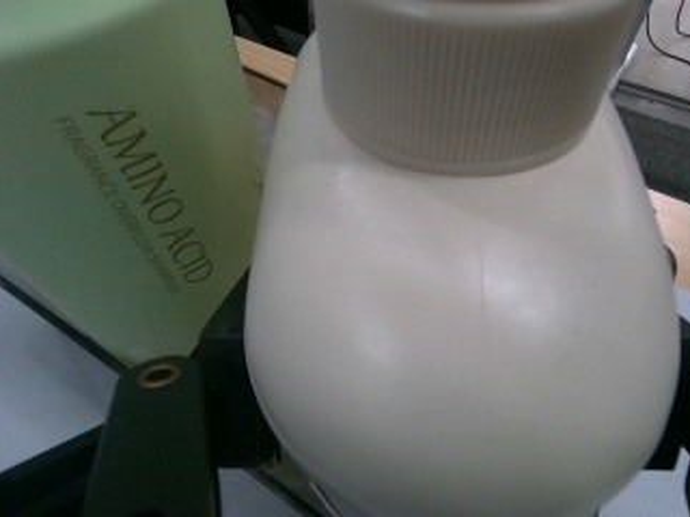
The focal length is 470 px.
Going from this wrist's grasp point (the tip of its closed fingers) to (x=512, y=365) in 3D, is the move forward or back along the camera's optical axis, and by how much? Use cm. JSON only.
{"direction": "back", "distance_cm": 5.7}

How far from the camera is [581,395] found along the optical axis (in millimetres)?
55

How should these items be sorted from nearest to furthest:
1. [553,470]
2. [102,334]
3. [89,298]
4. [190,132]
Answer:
[553,470] < [190,132] < [89,298] < [102,334]

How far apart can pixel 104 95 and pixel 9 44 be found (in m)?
0.014

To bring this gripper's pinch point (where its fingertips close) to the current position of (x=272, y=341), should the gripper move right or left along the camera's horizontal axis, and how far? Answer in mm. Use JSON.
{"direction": "left", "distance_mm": 28}

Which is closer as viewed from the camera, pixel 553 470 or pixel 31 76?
pixel 553 470

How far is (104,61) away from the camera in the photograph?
0.083 m

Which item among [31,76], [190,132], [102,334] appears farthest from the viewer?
[102,334]

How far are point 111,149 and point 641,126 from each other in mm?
1493

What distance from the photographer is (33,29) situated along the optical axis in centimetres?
7.8

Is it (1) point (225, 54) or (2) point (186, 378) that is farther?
(1) point (225, 54)

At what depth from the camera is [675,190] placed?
3.651ft

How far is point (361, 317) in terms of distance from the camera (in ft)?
0.193

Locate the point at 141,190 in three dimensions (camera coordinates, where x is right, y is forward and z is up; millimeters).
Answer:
(-43, 105, 15)

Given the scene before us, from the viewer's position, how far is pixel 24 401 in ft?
0.783

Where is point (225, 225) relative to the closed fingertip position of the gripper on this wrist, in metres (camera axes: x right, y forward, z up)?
(-0.050, 0.016, 0.015)

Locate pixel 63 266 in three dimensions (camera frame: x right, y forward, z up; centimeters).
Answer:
(-6.7, 11.9, -0.2)

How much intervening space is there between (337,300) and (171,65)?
0.202ft

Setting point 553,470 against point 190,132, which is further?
point 190,132

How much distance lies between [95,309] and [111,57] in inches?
3.02

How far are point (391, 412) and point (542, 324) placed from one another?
2.1 centimetres

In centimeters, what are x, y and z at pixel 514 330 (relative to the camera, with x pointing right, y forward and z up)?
(2.1, 5.6, -0.9)

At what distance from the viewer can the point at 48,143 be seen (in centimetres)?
8.9

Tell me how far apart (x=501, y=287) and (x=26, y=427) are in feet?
0.830

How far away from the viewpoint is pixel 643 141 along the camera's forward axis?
1.214 meters

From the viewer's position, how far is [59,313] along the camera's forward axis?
174 mm

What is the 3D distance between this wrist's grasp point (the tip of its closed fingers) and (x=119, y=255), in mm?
73
